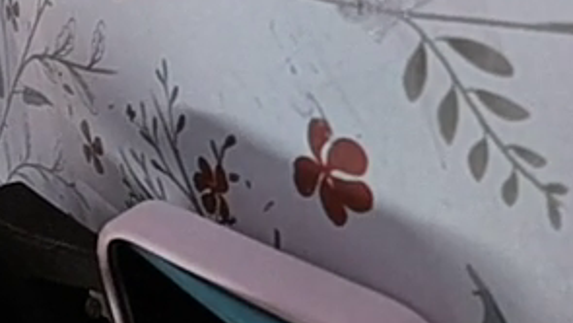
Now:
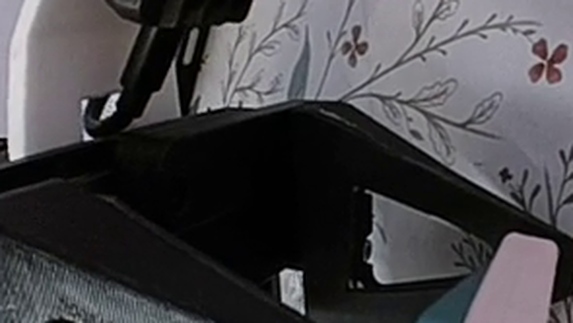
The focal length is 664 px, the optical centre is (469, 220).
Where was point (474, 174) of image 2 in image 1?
[112, 119]
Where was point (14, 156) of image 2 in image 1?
out of view
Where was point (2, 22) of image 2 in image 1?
out of view
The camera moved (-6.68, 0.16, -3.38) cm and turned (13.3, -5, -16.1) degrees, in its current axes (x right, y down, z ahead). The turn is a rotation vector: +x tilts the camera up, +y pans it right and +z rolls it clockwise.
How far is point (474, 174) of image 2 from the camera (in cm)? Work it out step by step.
In image 1: (112, 119)
Lens distortion: too large to triangulate
Depth by eye ≈ 18.2 cm
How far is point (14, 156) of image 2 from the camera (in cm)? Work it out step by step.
In image 1: out of view, so can't triangulate
Depth by eye ≈ 11.5 cm
